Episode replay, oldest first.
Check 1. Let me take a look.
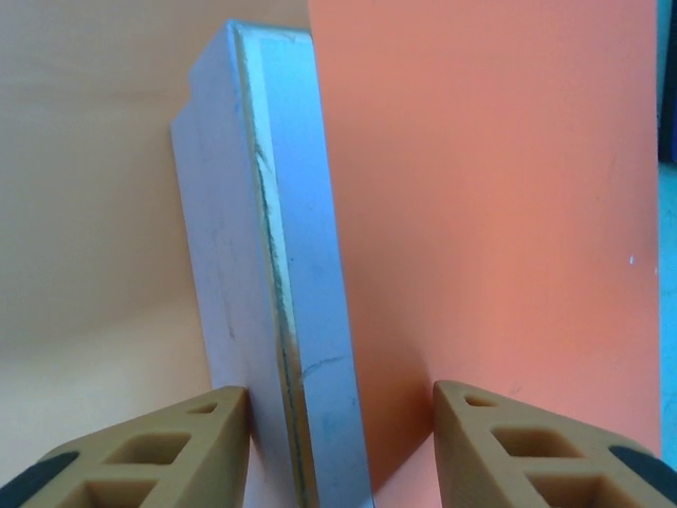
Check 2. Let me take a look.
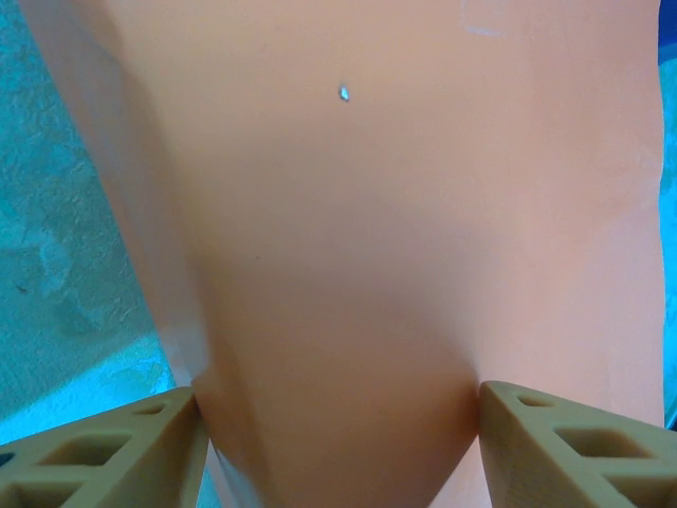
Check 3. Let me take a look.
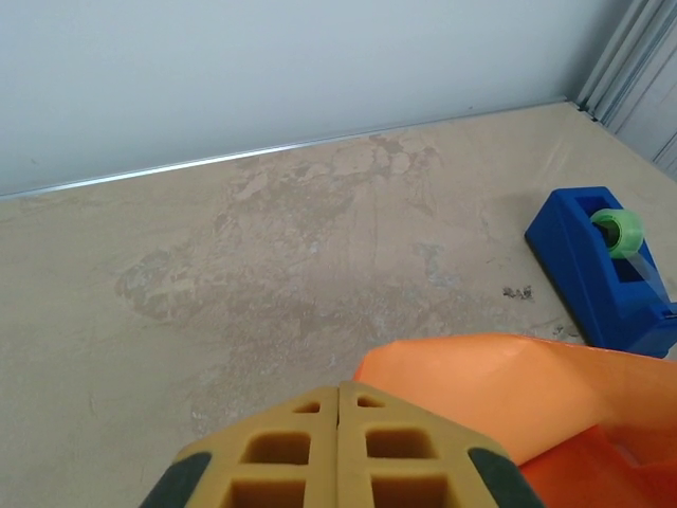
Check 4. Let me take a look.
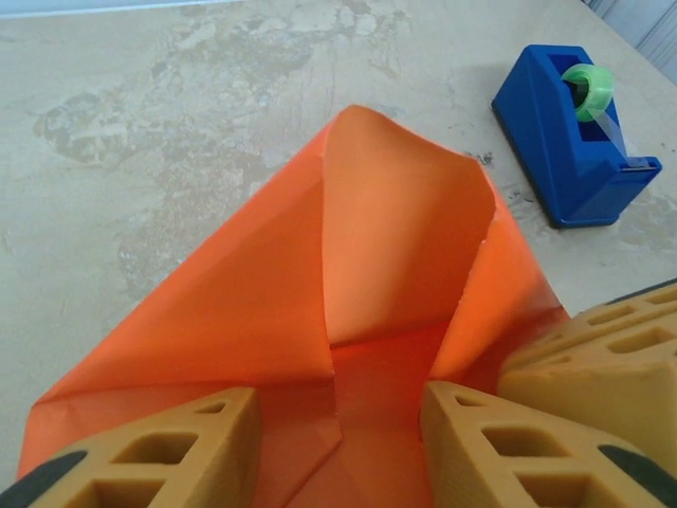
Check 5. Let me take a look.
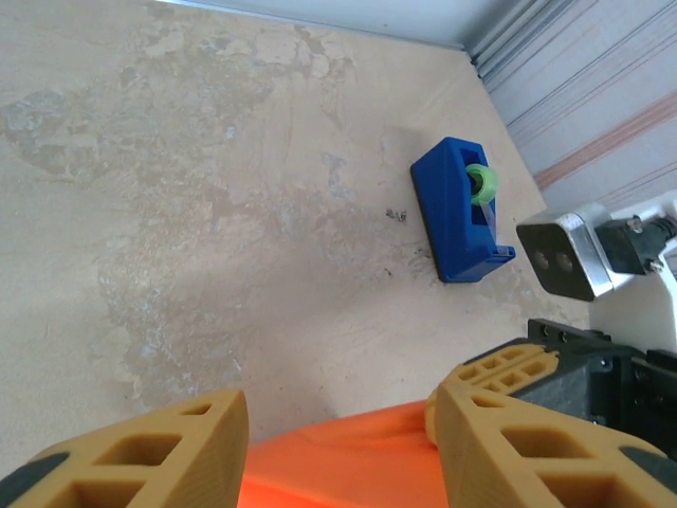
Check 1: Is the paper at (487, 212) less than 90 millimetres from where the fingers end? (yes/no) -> yes
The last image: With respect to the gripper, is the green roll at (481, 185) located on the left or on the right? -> right
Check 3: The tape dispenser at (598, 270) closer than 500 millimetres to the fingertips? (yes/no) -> yes
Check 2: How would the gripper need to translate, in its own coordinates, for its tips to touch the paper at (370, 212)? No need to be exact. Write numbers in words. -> right eight millimetres, up thirty-seven millimetres and forward twenty-three millimetres
